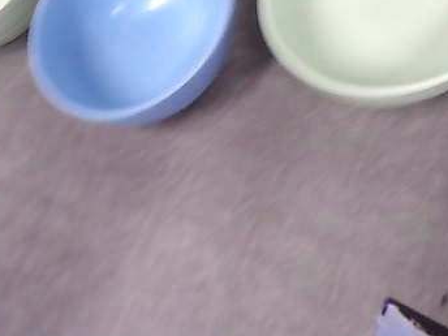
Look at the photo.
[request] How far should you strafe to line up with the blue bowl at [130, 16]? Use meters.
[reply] left 0.036 meters
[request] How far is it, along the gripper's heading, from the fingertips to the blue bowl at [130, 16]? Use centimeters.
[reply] 32.1 centimeters
